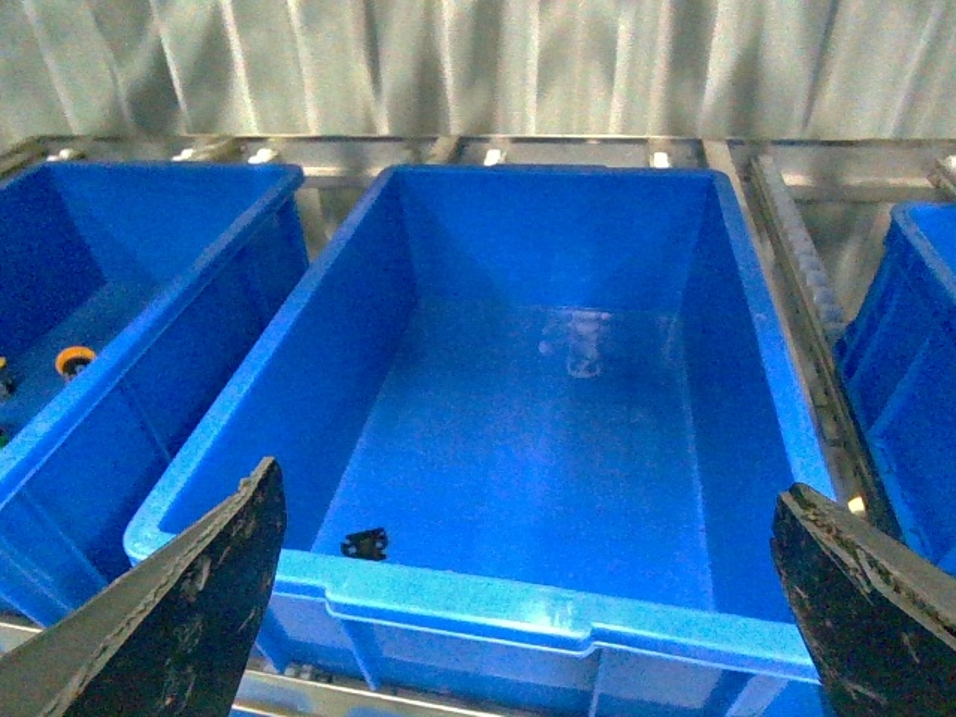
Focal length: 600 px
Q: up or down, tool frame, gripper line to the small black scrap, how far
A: 0.299 metres down
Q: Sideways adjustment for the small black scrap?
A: 0.100 metres to the left
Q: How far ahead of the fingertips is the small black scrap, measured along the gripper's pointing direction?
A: approximately 0.268 metres
